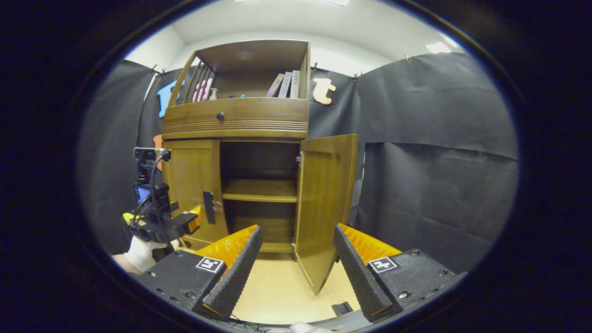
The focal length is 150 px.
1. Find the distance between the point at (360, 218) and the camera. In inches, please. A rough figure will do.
42 in
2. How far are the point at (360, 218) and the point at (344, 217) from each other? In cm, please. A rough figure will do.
100 cm
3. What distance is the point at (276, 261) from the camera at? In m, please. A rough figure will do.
0.55 m
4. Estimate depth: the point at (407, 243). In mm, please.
565 mm
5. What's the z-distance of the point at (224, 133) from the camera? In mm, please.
414 mm
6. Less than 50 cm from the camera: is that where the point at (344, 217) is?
Yes
